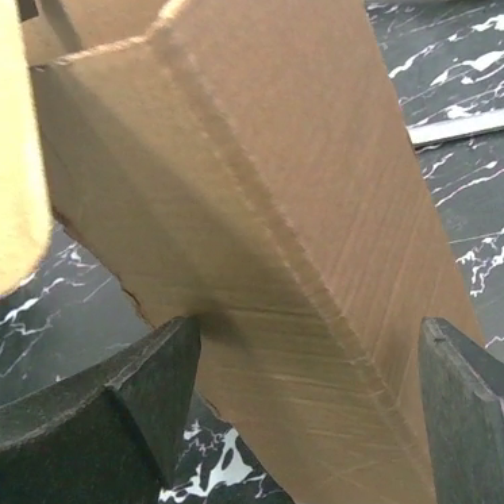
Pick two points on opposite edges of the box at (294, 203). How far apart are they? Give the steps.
Physical size ≈ 8.7 cm
Edges: (111, 270), (416, 159)
Size in pixels = √((416 − 111)² + (270 − 159)²) = 325 px
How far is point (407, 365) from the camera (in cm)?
15.9
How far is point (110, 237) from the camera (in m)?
0.130
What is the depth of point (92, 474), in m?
0.083
